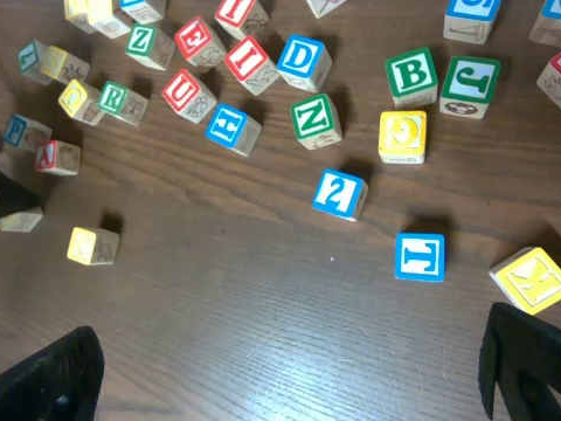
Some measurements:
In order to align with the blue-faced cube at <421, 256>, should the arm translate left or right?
Right
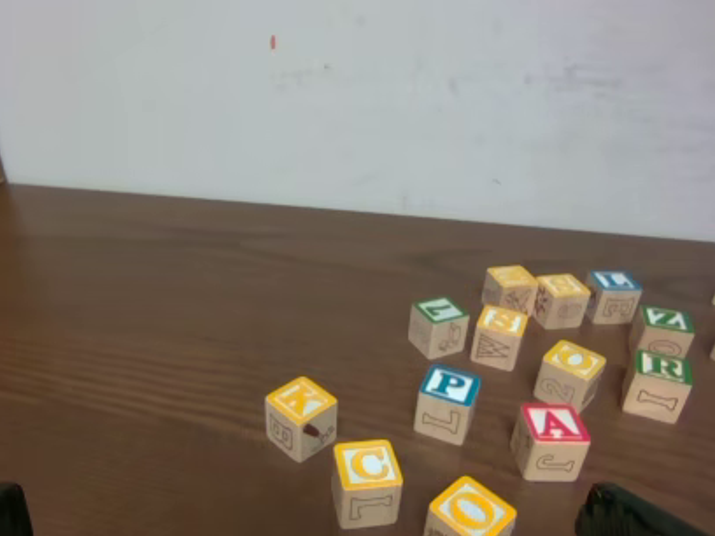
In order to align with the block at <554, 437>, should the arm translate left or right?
Right
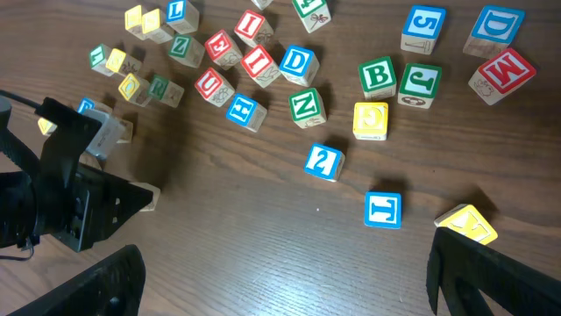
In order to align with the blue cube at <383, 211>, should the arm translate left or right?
Right
